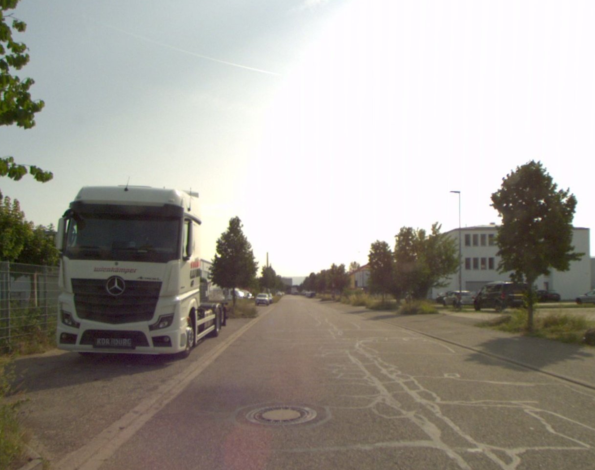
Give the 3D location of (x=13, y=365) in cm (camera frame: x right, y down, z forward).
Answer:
(-587, 271, 884)

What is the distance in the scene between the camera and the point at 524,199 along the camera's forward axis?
14.4 m

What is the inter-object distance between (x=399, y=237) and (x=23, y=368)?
2501 cm

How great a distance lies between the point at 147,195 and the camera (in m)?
9.15

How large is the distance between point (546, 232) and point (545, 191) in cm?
133

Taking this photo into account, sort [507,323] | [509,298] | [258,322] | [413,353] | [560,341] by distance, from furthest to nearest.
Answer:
[509,298] → [258,322] → [507,323] → [560,341] → [413,353]

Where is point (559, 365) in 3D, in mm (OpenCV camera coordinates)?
(5697, 2854, 9472)

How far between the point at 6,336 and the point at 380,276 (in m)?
31.3

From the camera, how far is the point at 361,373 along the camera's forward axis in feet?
28.5

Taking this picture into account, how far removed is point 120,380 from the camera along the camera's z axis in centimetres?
773

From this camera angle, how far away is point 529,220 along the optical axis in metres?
13.8

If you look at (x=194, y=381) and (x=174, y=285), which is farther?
(x=174, y=285)

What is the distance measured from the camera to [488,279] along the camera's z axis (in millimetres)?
57714

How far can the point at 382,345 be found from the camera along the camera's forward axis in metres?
13.1

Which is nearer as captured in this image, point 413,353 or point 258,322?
point 413,353

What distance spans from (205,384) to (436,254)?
114ft

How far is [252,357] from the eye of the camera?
10738 millimetres

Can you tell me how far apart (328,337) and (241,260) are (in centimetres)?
1261

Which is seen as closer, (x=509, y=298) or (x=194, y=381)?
(x=194, y=381)

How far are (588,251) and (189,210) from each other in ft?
207

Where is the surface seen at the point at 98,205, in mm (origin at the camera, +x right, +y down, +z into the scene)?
(-3939, -548, 8886)

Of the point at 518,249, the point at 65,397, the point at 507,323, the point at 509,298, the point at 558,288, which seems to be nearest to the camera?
the point at 65,397

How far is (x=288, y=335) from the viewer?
15.5m
